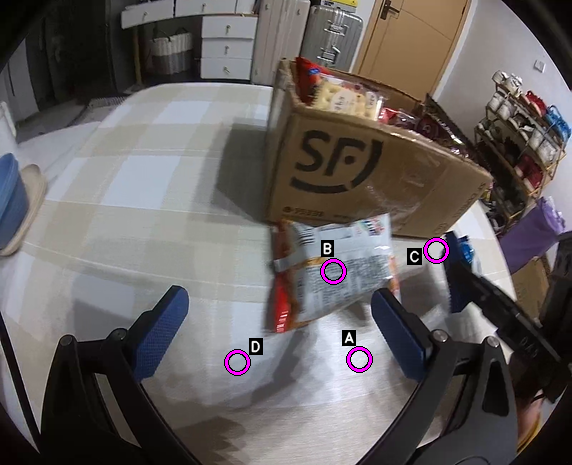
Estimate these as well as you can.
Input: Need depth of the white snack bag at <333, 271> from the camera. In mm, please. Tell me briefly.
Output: Somewhere near 146 mm.
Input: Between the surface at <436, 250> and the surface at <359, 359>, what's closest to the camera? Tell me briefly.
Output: The surface at <359, 359> is in front.
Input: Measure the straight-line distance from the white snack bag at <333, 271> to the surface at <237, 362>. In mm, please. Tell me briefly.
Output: About 97 mm, straight-line.
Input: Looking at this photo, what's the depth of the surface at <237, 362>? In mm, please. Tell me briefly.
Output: It's roughly 137 mm from the lens.
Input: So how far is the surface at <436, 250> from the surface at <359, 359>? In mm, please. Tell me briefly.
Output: Straight line: 187 mm.
